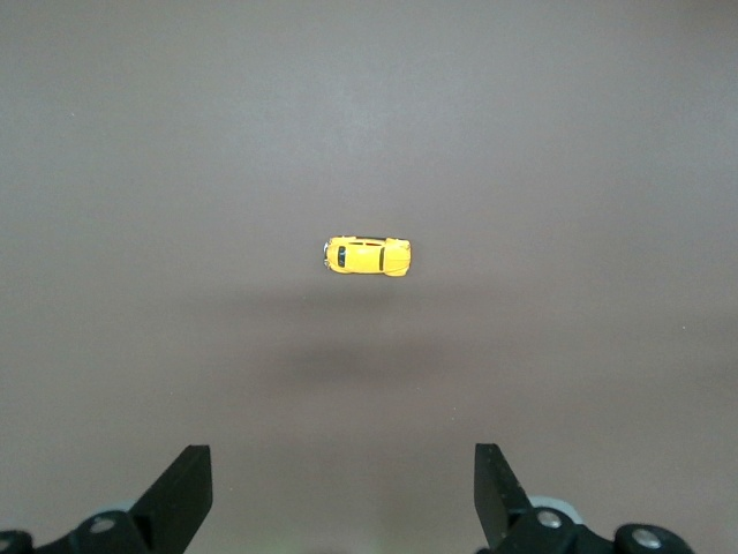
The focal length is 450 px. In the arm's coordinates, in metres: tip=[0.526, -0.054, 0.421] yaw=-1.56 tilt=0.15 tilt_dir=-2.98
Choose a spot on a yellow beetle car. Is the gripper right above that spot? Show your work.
Yellow beetle car: at (349, 254)
Going straight down, the gripper lands at: (356, 257)
Error right in the image ≈ -0.008 m
Error up in the image ≈ 0.004 m
Image right, in the arm's axes = (cos(yaw), sin(yaw)) = (cos(-1.56), sin(-1.56)) = (0.011, -1.000)
Image up, in the arm's axes = (-sin(yaw), cos(yaw)) = (1.000, 0.011)
Move = error right × image right + error up × image up = -0.008 × (0.011, -1.000) + 0.004 × (1.000, 0.011) = (0.004, 0.008) m
New position = tip + move = (0.526, -0.054) + (0.004, 0.008) = (0.530, -0.046) m
Distance to move = √(0.004² + 0.008²) = 0.009 m
Lined up (within 0.02 m)? 0.009 < 0.02, so yes
